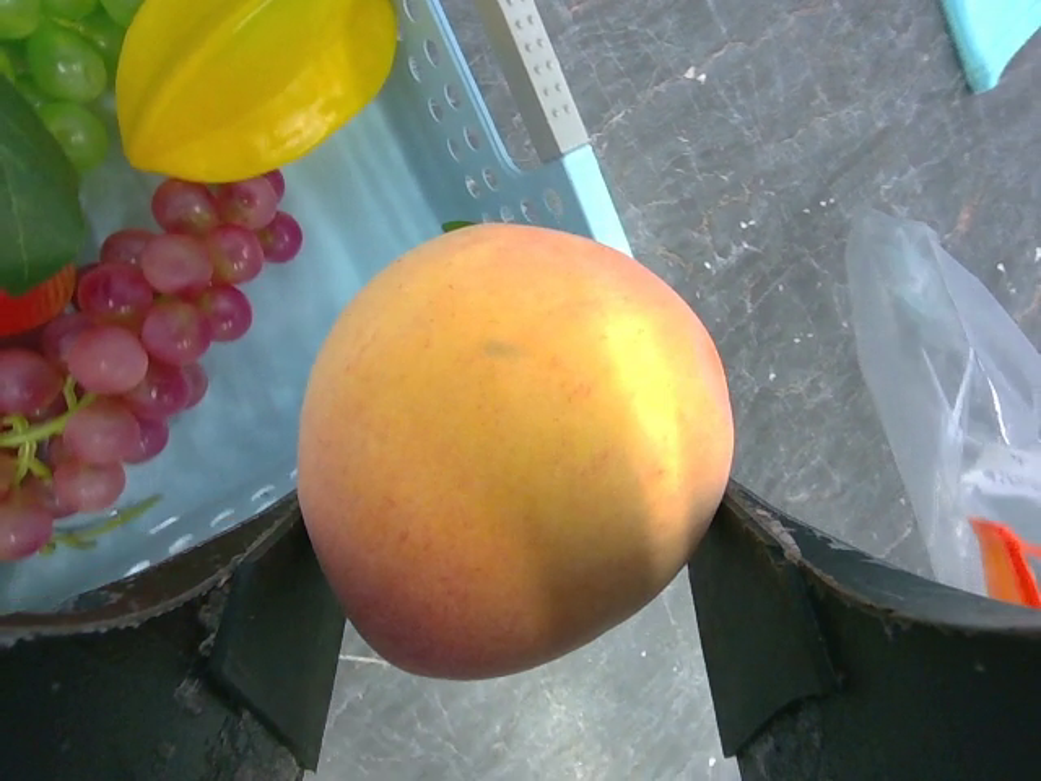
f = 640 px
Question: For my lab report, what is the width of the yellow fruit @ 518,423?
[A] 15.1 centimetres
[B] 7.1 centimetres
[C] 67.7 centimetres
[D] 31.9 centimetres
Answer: B

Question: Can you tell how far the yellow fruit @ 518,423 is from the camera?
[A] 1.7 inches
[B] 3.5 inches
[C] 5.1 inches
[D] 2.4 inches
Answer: B

